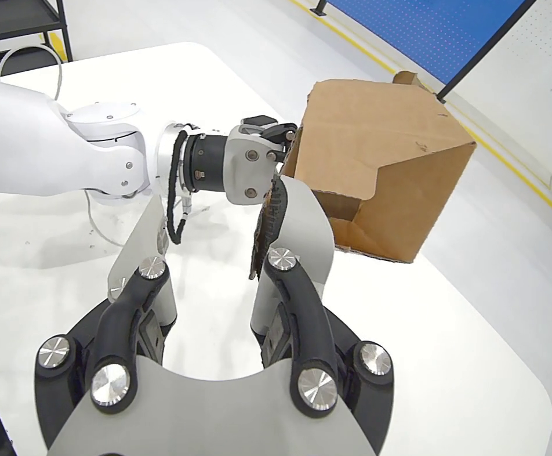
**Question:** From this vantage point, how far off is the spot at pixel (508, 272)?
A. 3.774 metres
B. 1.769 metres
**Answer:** B

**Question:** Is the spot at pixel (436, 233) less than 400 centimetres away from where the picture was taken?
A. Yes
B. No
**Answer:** A

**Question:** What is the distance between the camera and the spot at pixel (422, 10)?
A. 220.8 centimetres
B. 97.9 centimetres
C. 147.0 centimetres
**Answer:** A

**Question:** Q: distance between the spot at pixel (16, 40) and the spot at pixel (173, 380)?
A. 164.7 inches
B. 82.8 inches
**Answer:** B

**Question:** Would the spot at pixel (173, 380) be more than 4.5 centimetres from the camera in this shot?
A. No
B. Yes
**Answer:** B

